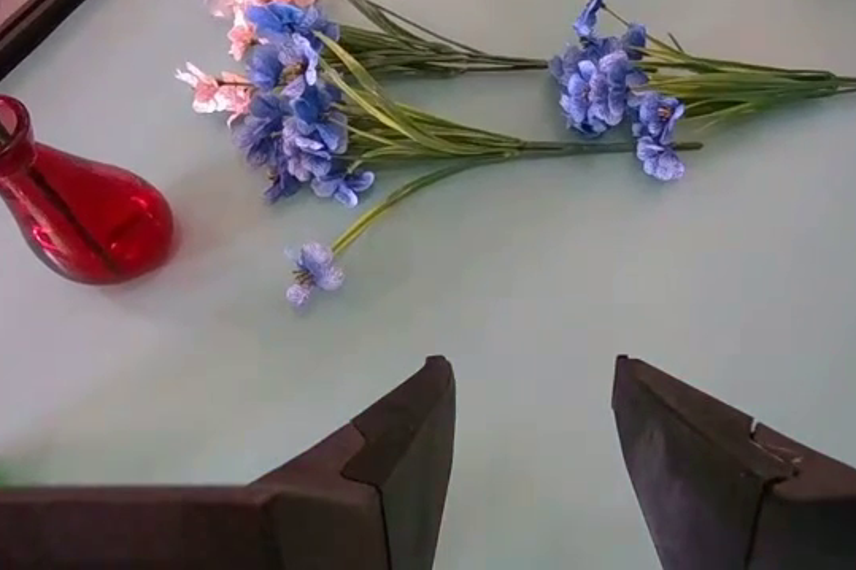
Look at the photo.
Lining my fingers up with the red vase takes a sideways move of 21.8 cm left.
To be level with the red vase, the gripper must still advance 16.6 cm.
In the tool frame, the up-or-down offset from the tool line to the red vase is 0.2 cm up.
